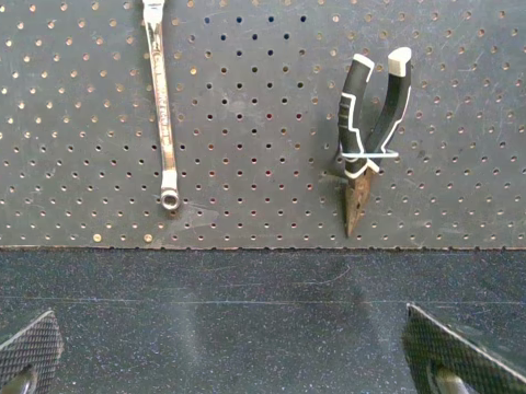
> From fingertips to the wrench near x=162, y=104, what's the distance? Round it.
I'd put it at 25 centimetres.
> Tell me whether the pegboard near x=23, y=164 is left or right of the end effector.
Left for the pegboard near x=23, y=164.
> How deep is the pegboard near x=23, y=164 relative to the fingertips, in the gripper's pointing direction? Round it.
Roughly 23 centimetres.
